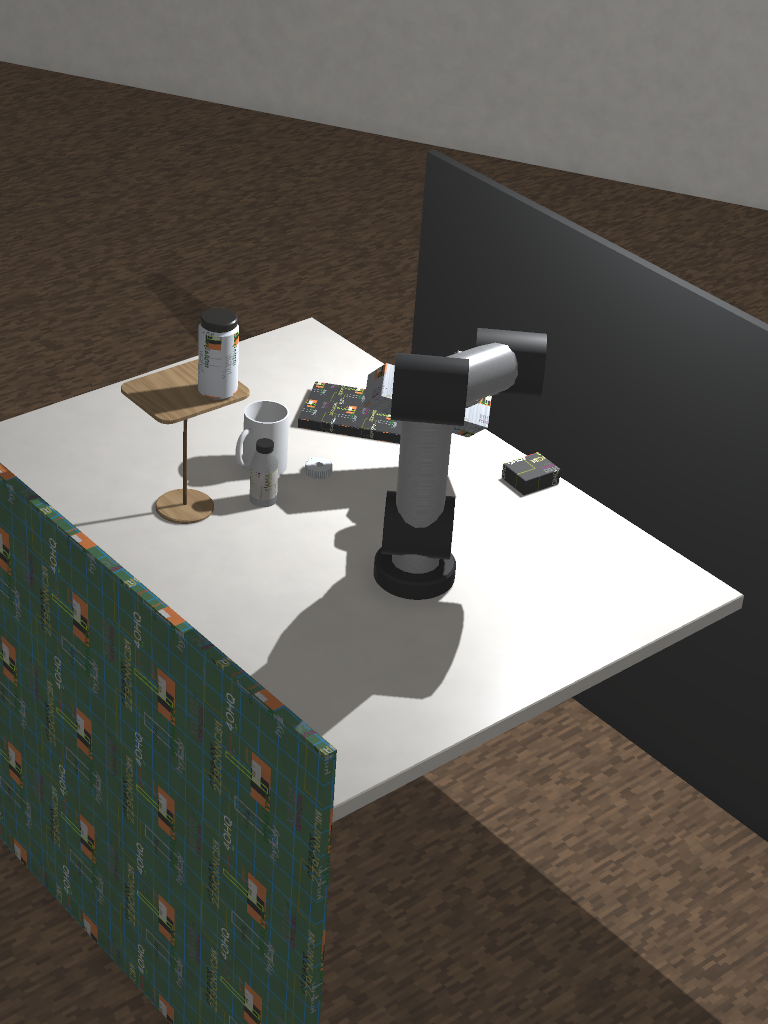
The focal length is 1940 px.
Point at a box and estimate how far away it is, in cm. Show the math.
Position in the image: (531, 473)
Edge pixels: (506, 481), (555, 465)
Size in pixels = √((555 − 506)² + (481 − 465)²) = 52 px
Physical size ≈ 9.2 cm
Depth = focal length × physical size / size in pixels = 1940 × 9.2 / 52 = 343.2 cm
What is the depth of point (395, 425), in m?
3.551
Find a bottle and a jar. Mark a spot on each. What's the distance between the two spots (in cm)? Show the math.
Bottle: at (264, 474), depth ≈ 330.0 cm
Jar: at (218, 353), depth ≈ 311.1 cm
Offset across the image ≈ 20.0 cm
Depth offset = 330.0 − 311.1 = 18.9 cm
Straight-line distance = √(offset across the image² + depth offset²) = √(20.0² + 18.9²) = 27.5 cm
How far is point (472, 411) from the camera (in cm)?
335.5
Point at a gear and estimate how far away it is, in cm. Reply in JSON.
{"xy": [318, 468], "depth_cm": 342.3}
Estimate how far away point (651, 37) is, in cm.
610.6
